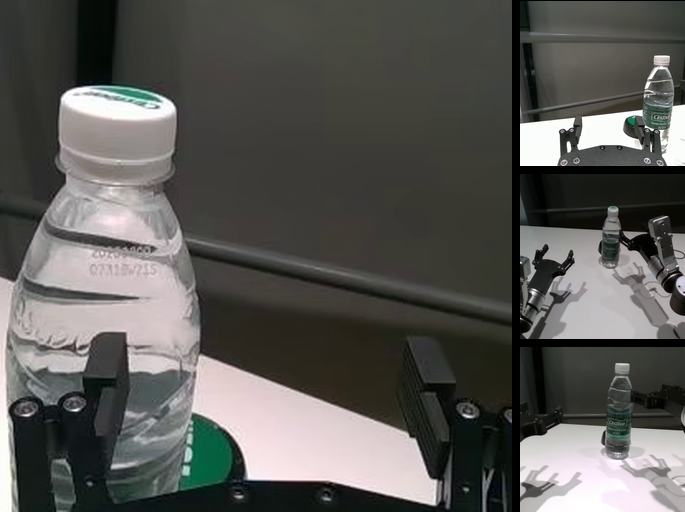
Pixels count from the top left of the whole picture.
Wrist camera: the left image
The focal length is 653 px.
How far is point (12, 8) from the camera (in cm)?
67.7
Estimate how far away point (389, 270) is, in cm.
84.3
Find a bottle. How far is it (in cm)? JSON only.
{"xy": [106, 317], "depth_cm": 17.5}
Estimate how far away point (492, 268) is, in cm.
80.6
